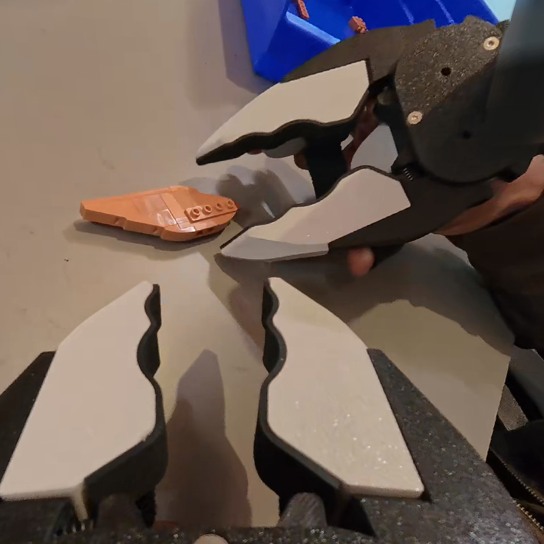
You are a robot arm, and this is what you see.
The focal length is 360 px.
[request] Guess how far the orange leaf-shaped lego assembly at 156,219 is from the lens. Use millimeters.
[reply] 175 mm
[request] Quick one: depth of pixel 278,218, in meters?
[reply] 0.187 m
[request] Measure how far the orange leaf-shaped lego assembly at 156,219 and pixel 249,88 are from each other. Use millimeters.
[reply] 188 mm
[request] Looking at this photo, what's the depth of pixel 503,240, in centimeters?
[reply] 26.6 cm
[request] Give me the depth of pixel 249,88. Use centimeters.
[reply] 31.3 cm
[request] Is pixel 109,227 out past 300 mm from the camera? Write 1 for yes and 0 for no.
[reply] 0
